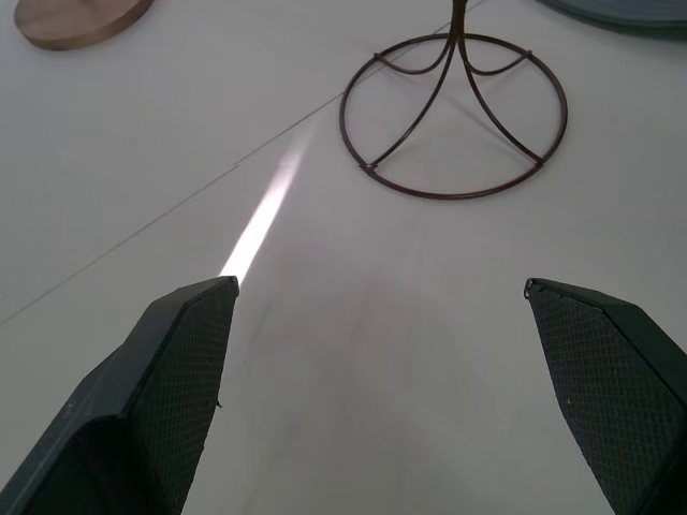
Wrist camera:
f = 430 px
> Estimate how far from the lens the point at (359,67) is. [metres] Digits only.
0.315
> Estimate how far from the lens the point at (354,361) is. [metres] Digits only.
0.203
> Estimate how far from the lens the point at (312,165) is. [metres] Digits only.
0.276
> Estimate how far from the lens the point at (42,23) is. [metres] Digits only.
0.416
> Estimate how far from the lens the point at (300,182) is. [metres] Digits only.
0.272
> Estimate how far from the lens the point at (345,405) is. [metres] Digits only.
0.190
